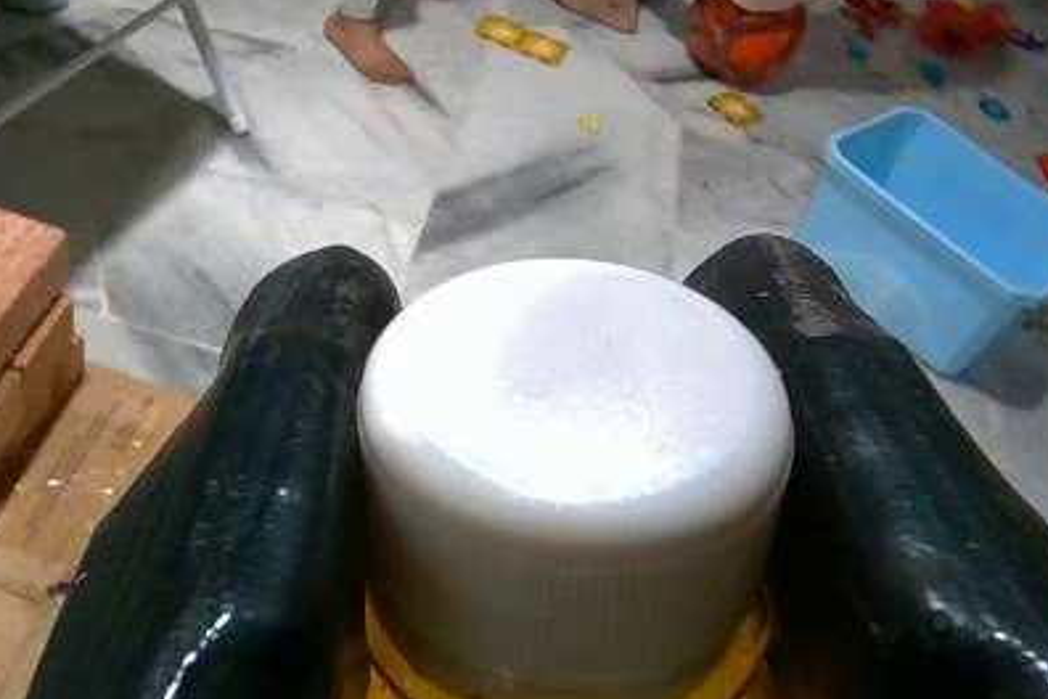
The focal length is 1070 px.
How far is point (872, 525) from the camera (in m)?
0.063
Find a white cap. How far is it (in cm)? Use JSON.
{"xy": [575, 427], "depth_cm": 6.5}
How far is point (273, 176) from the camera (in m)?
1.296
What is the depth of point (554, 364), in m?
0.070
